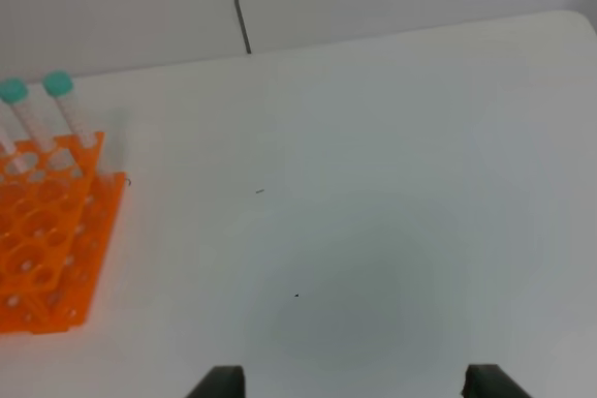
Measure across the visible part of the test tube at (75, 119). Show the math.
Physical size ≈ 6.6 cm
Opposite edges: (52, 73), (89, 147)
Size in pixels = √((89 − 52)² + (147 − 73)²) = 83 px
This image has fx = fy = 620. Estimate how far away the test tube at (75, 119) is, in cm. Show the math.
Distance = focal length × physical size ÷ size in pixels = 620 × 6.6 ÷ 83 = 49.3 cm
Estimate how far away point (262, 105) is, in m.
0.62
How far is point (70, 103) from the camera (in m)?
0.50
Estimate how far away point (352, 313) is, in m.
0.45
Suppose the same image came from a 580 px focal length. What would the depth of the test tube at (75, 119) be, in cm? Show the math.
Distance = focal length × physical size ÷ size in pixels = 580 × 6.6 ÷ 83 = 46.1 cm
